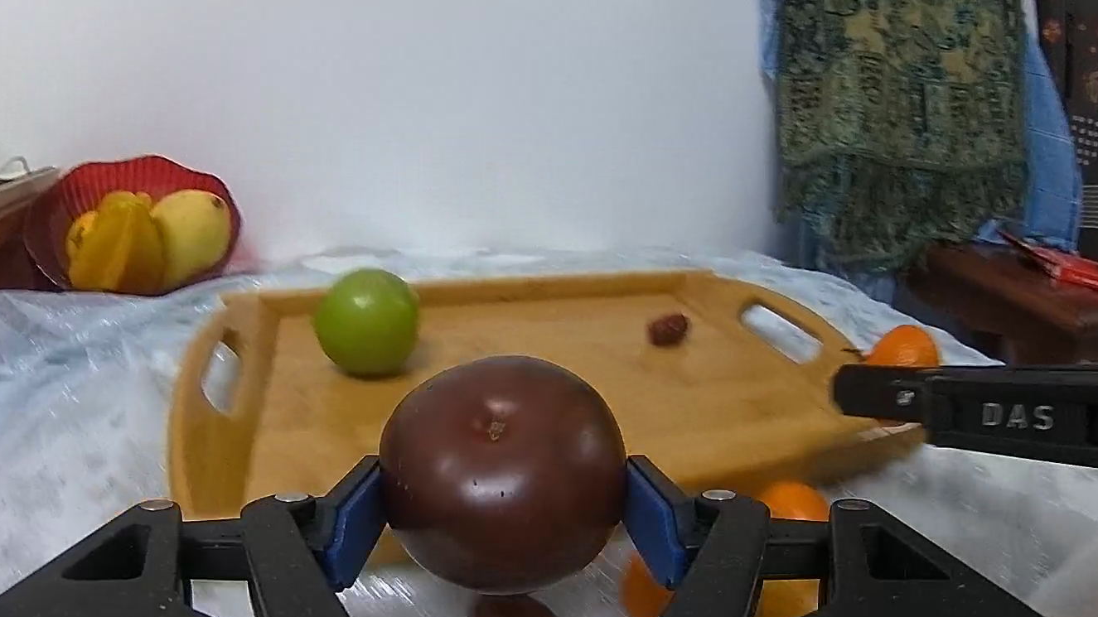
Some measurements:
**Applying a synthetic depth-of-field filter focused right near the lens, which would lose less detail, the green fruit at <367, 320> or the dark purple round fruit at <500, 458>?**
The dark purple round fruit

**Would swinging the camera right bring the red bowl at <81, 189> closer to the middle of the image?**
No

